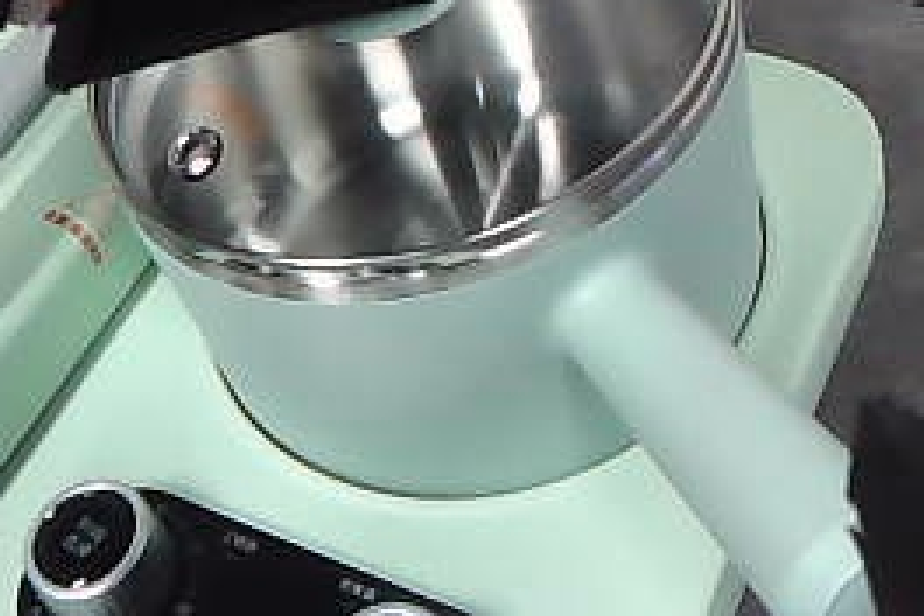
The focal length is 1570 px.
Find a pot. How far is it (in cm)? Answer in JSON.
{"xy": [411, 295], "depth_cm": 32.9}
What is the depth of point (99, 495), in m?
0.39
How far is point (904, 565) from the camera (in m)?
0.11
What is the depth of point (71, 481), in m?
0.42
